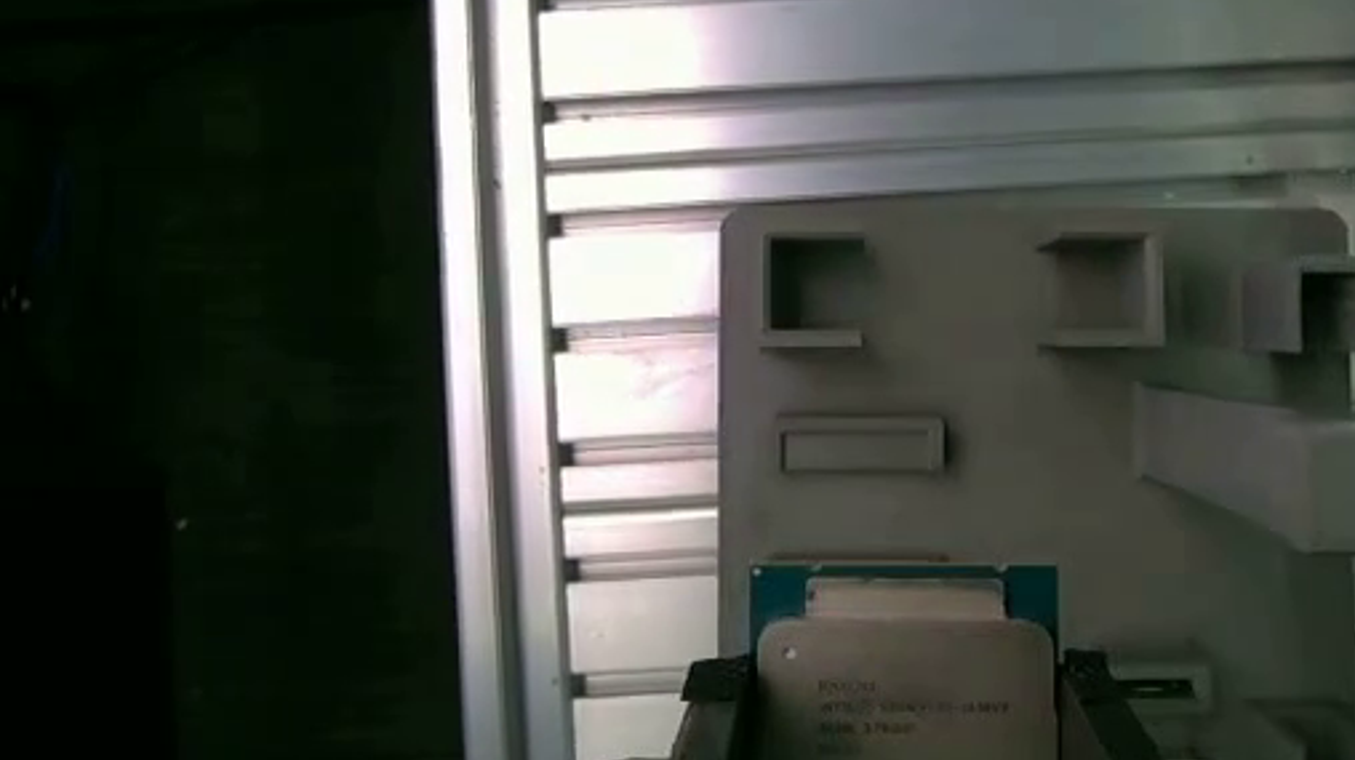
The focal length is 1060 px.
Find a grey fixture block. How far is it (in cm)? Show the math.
Pixel: (1326, 481)
Edge pixels: (1269, 532), (1285, 410)
Size in pixels = √((1285 - 1269)² + (532 - 410)²) = 123 px
Real size ≈ 2.8 cm
Depth = focal length × real size / size in pixels = 1060 × 2.8 / 123 = 24.1 cm
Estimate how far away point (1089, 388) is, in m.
0.363
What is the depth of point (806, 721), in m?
0.149
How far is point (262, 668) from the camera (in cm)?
118.0
